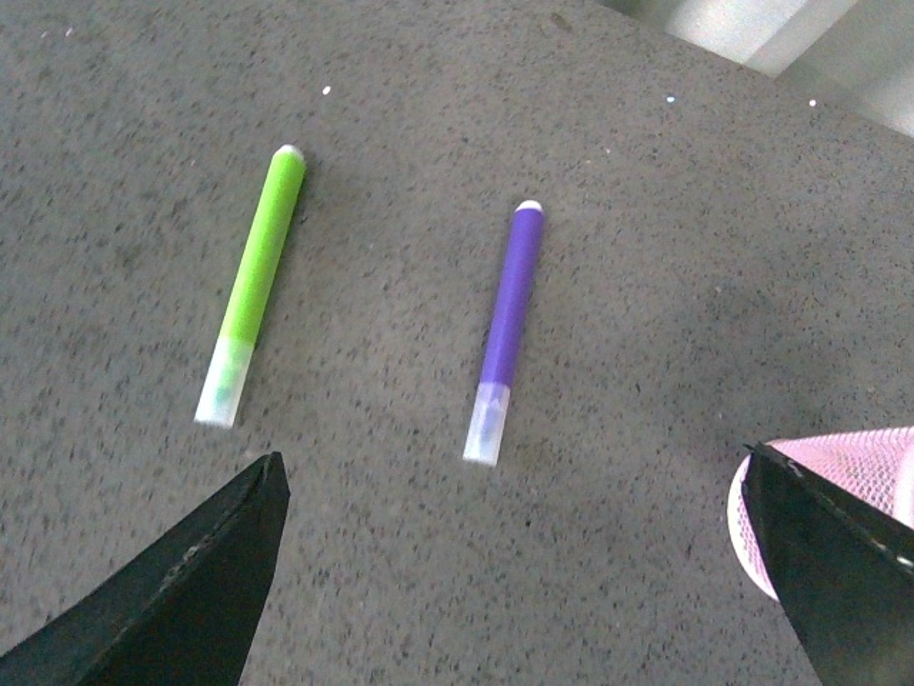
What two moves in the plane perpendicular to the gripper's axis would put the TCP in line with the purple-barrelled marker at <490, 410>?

0.7 cm right, 8.2 cm down

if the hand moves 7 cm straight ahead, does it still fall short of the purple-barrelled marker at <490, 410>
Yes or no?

yes

